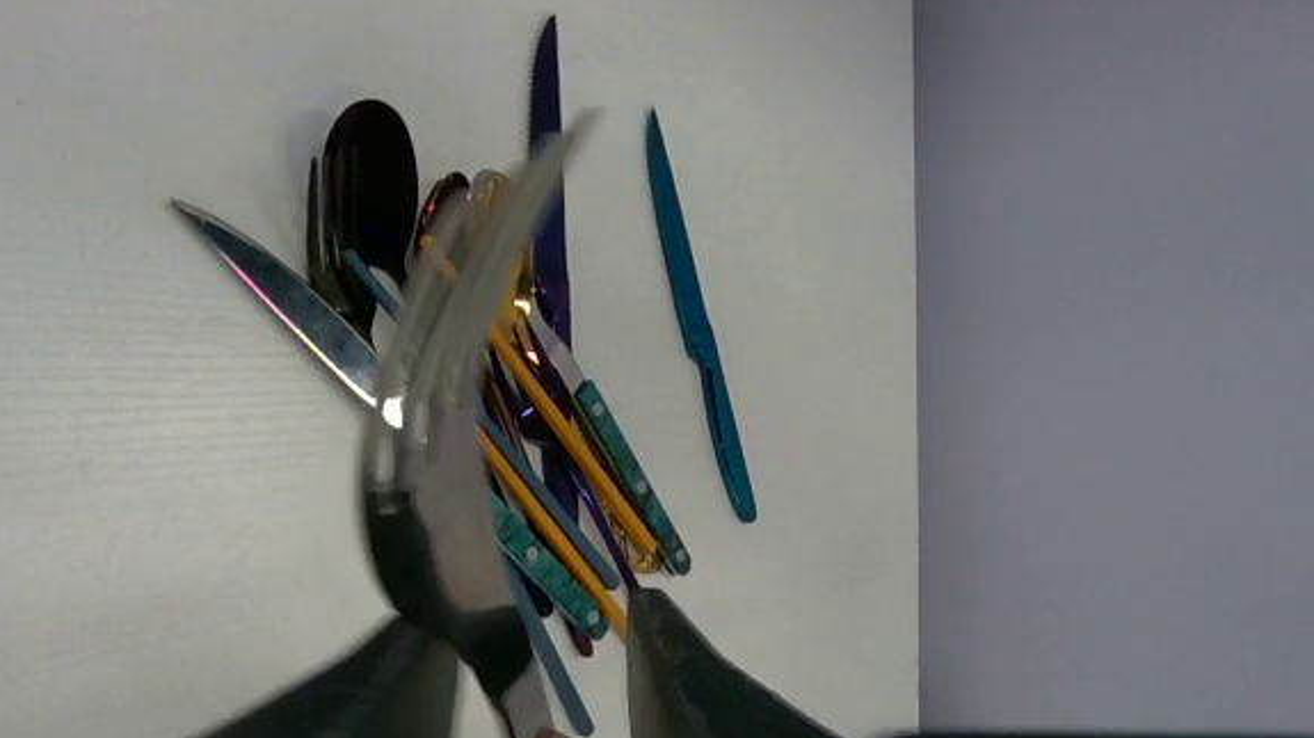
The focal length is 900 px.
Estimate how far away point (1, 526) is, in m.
0.231
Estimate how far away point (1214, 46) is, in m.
0.537
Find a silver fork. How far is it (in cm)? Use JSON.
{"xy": [428, 510], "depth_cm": 10.8}
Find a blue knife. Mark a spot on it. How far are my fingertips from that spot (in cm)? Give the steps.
Where the fingertips would meet: pixel (540, 605), depth: about 14.9 cm
Blue knife: pixel (698, 330), depth: about 43.9 cm
Forward = object depth - fingertip depth = 43.9 - 14.9 = 29.0 cm
Right of the fingertips: about 6.7 cm
Down from the fingertips: about -10.2 cm
Straight-line distance = sqrt(forward^2 + right^2 + down^2) = sqrt(29.0^2 + 6.7^2 + (-10.2)^2) = 31.5 cm
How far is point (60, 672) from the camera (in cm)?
24.3
